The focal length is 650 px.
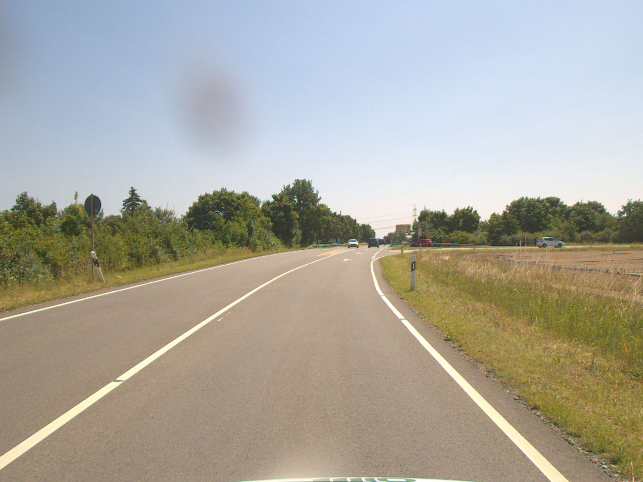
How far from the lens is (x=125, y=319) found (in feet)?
39.3

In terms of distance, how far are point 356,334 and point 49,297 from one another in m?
9.34

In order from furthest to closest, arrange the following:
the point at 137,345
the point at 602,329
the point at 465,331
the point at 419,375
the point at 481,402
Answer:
the point at 465,331 > the point at 602,329 > the point at 137,345 > the point at 419,375 > the point at 481,402

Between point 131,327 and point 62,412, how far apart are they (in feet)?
17.9

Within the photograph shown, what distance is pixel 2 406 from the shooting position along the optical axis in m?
5.77

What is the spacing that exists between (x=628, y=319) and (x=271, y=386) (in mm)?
5670

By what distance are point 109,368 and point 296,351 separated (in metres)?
2.47

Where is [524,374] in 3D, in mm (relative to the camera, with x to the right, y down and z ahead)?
(2389, 1498, 7619)

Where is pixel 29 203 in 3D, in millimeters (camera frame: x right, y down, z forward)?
(-19980, -2451, 44598)

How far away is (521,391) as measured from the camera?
6783 mm

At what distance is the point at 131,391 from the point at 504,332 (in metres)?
6.65

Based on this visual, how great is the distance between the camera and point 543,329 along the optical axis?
11.4 meters

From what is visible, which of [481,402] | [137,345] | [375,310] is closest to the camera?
[481,402]

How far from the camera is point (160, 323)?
37.5 feet

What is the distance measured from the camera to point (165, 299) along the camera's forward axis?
52.6 ft

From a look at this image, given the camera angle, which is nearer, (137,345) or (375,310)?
(137,345)

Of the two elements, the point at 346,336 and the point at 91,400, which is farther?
the point at 346,336

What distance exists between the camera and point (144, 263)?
114 ft

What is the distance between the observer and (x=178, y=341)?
9.58m

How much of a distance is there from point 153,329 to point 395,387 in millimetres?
5340

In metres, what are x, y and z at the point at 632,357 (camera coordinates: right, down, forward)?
(4.10, 1.46, 8.50)

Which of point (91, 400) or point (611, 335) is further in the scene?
point (611, 335)

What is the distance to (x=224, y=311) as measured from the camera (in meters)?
13.4
